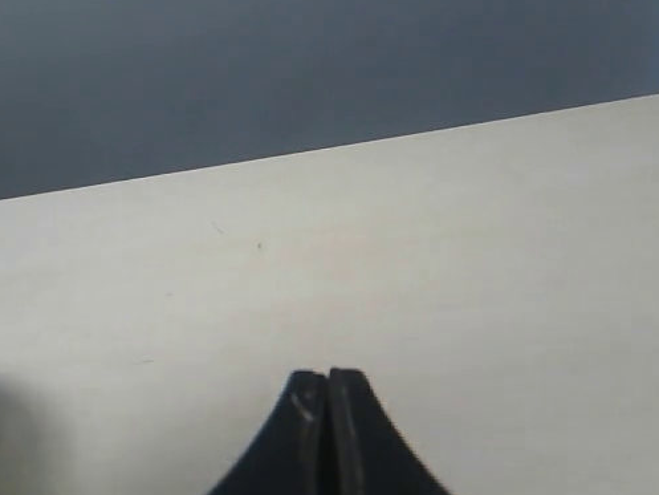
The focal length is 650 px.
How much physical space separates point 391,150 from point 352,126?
0.298 metres

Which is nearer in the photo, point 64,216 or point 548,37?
point 64,216

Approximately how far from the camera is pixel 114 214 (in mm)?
581

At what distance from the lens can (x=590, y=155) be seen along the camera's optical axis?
0.531 m

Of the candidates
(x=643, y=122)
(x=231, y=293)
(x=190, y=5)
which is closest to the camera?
(x=231, y=293)

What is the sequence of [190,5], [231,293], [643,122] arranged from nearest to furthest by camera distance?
1. [231,293]
2. [643,122]
3. [190,5]

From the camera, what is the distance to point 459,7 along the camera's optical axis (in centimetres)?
81.1

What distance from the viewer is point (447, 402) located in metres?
0.340

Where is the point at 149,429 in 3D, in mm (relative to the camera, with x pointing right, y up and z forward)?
(-98, -99, 358)

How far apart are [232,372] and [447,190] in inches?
9.35

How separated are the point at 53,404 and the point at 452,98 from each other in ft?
2.161

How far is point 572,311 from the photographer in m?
0.380

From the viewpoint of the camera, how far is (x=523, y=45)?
84.4 cm

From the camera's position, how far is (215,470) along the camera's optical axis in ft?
1.079

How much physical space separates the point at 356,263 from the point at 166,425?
170 millimetres

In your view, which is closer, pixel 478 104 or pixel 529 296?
pixel 529 296

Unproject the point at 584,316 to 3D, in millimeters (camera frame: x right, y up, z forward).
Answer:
(146, -39, 376)

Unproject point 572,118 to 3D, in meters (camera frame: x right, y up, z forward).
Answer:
(0.222, 0.118, 0.599)

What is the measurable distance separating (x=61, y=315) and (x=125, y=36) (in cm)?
45.4

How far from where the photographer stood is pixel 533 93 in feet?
2.897

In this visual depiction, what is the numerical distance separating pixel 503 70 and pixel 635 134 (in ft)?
1.125

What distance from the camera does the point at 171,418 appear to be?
0.362 metres

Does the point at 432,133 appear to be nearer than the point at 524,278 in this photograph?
No
